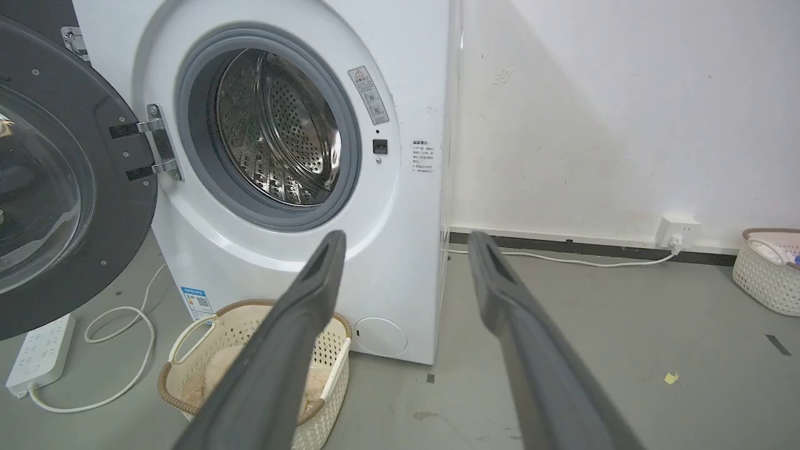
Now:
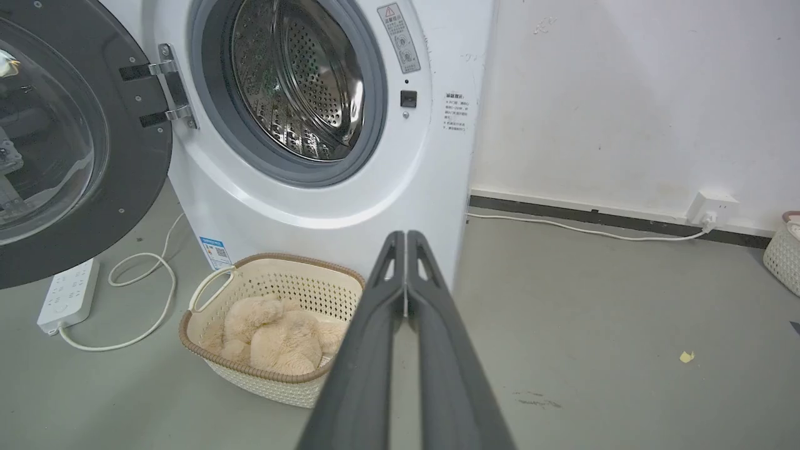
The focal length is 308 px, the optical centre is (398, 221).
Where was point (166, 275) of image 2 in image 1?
[145, 328]
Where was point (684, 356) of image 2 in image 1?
[668, 377]
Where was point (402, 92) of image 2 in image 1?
[374, 141]
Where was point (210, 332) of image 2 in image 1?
[190, 385]
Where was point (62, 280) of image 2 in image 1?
[35, 339]
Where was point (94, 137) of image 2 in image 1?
[81, 191]
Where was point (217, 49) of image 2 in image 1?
[203, 108]
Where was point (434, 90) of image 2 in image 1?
[402, 138]
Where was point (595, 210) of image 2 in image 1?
[569, 240]
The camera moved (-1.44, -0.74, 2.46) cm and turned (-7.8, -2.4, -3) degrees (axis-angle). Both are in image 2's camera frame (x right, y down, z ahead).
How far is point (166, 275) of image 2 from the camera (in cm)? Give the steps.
Match in image 1: (145, 328)
Lens distortion: too large to triangulate
Estimated depth ≈ 82.3 cm
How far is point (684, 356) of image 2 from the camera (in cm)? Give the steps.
Match in image 1: (668, 377)
Lens distortion: too large to triangulate
Estimated depth ≈ 61.4 cm
